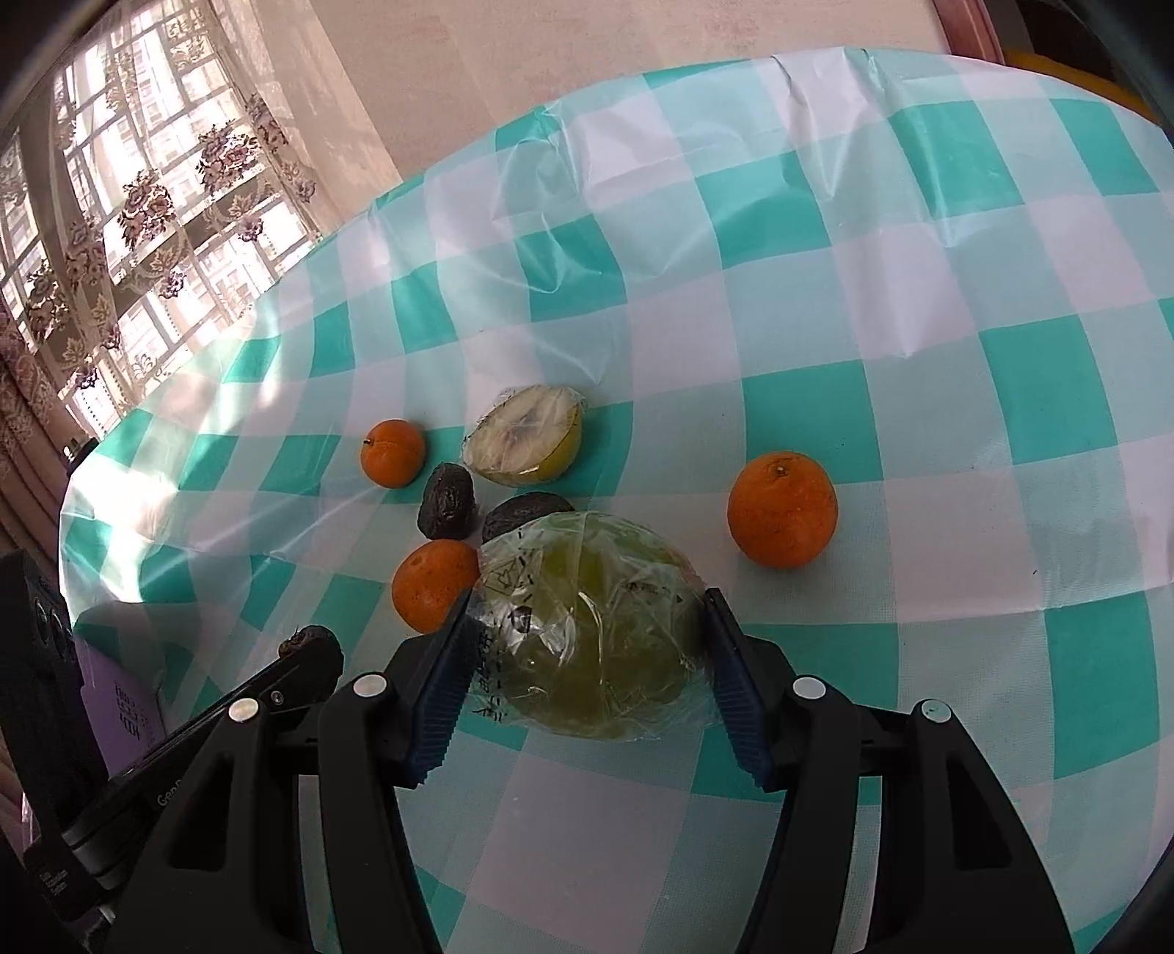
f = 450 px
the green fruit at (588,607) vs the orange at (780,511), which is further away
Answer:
the orange
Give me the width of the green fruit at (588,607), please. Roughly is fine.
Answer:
49 millimetres
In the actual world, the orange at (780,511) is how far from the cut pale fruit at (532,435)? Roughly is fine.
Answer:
121 millimetres
